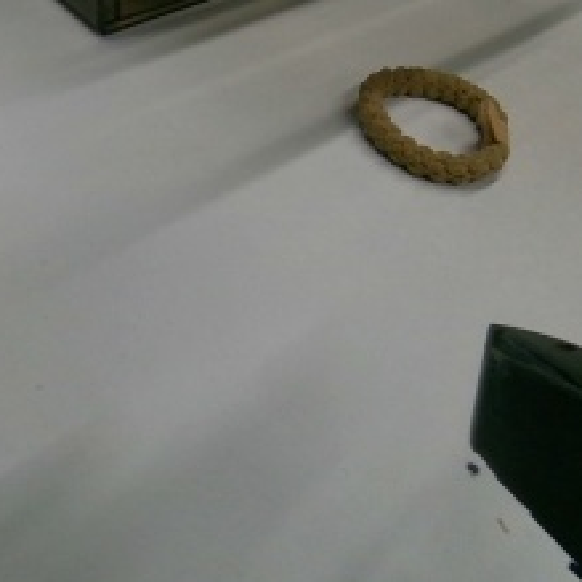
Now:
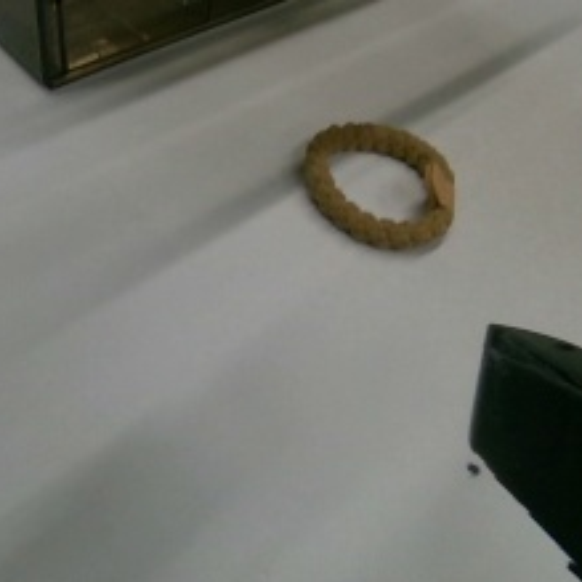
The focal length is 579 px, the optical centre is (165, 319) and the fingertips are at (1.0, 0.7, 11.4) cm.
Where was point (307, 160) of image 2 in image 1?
[361, 100]
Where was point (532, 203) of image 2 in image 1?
out of view
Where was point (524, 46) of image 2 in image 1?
[564, 8]
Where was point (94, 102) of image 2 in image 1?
[147, 47]
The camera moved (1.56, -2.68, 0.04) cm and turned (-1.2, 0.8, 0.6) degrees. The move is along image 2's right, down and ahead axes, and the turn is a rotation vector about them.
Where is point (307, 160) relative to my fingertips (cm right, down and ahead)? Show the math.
In image 1: (361, 100)
Lens distortion: small
Without the rotation = (361, 100) rotated by (1.2, -0.8, -0.6) degrees = (351, 85)
Parallax in y = 85 − 160 = -75 px
Pixels from centre = 85 − 319 = -234 px
Depth = (focal length × move down − pixels from centre × move ahead) / parallax = (579 × (-2.68) − (-234) × 0.04) / (-75) = (-1551.72 − (-9.36)) / (-75) = -1542.36 / (-75) = 20.6 cm
Right of the camera = (x − centre x) × depth / focal length = (307 − 165) × 20.6 / 579 = 5.1 cm
Down from the camera = (y − centre y) × depth / focal length = (160 − 319) × 20.6 / 579 = -5.7 cm
Offset = (right, down, depth) − fingertips = (5.1, -5.7, 20.6) − (1.0, 0.7, 11.4) = (4.1, -6.4, 9.2) cm
Would closing now pinch that exact spot? no
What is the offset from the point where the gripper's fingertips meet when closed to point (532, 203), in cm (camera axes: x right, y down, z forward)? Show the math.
In image 1: out of view, so can't triangulate
Estimated depth ≈ 20.8 cm
Right of the camera = (x − centre x) × depth / focal length = (532 − 165) × 20.8 / 579 = 13.2 cm
Down from the camera = (y − centre y) × depth / focal length = (203 − 319) × 20.8 / 579 = -4.2 cm
Offset = (right, down, depth) − fingertips = (13.2, -4.2, 20.8) − (1.0, 0.7, 11.4) = (12.2, -4.9, 9.4) cm
Would closing now pinch that exact spot? no
